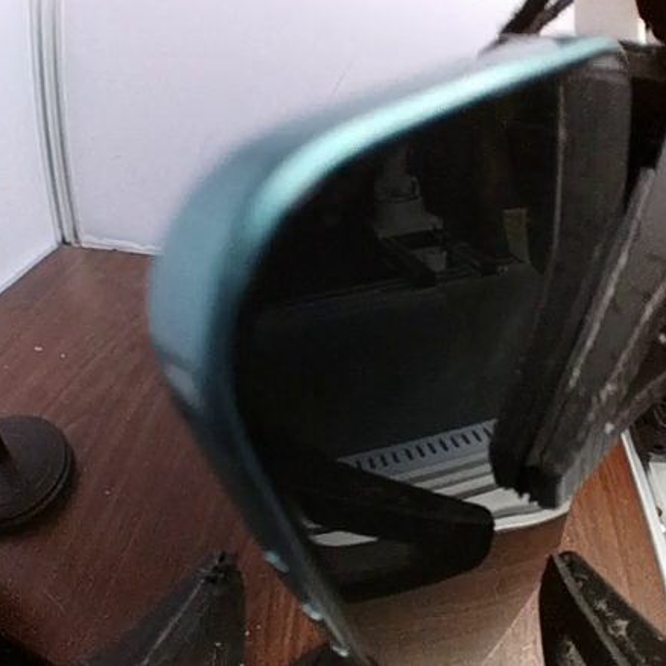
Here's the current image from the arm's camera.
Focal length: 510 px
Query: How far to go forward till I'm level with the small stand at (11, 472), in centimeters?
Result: 15.4
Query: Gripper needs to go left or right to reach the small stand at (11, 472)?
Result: left
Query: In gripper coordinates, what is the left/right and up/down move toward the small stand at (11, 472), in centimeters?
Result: 27.6 to the left, then 13.7 down
